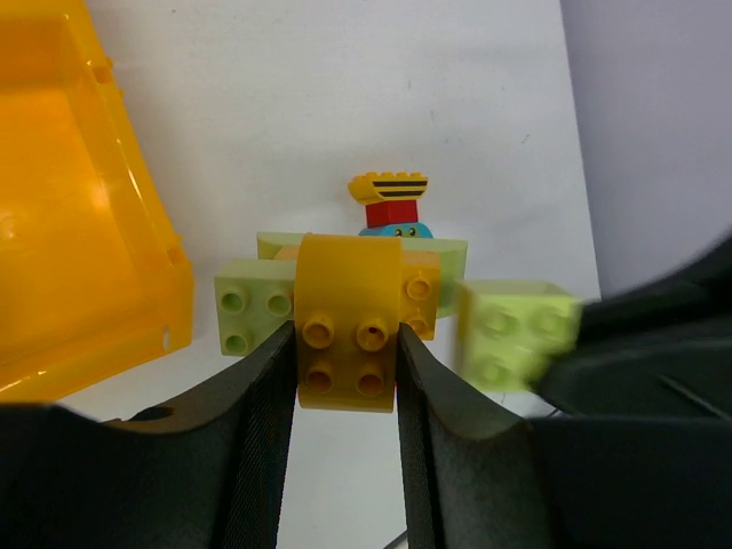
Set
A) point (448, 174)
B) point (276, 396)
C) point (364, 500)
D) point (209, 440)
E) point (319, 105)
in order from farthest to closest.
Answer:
point (448, 174), point (364, 500), point (319, 105), point (276, 396), point (209, 440)

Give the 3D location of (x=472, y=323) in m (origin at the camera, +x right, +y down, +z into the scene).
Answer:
(0.032, 0.013, 0.131)

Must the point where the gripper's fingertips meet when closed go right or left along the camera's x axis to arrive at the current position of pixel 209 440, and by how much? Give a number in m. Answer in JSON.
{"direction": "left", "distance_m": 0.016}

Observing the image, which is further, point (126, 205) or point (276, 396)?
point (126, 205)

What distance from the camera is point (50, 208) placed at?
25.1cm

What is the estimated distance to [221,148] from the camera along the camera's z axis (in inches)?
12.22

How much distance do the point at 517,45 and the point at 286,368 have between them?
1.710 ft

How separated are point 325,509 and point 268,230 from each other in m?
0.23

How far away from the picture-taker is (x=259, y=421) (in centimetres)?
9.2

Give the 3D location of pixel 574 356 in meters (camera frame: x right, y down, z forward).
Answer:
(0.062, 0.023, 0.130)

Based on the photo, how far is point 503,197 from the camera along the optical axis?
0.49m

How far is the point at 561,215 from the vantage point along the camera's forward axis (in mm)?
563

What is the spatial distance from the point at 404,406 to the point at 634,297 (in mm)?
96

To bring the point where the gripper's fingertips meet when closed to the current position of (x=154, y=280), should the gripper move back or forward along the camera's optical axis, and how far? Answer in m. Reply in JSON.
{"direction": "forward", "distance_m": 0.100}

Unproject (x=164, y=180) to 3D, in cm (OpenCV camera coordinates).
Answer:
(-13.0, -6.3, 28.9)

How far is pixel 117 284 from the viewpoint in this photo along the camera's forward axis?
272 mm

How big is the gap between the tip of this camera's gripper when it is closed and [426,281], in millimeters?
32

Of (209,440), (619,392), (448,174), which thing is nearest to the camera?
(209,440)

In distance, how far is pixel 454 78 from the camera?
447 millimetres

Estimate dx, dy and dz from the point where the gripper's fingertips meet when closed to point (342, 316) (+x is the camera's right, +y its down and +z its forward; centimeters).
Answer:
(-0.1, -0.6, -1.7)

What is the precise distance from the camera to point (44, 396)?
0.722ft

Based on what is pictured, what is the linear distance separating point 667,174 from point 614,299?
1.690ft

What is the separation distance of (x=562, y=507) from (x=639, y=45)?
666mm

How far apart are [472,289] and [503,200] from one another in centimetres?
39.2

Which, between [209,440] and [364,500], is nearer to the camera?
[209,440]

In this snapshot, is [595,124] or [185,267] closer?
[185,267]

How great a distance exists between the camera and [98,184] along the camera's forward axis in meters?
0.26
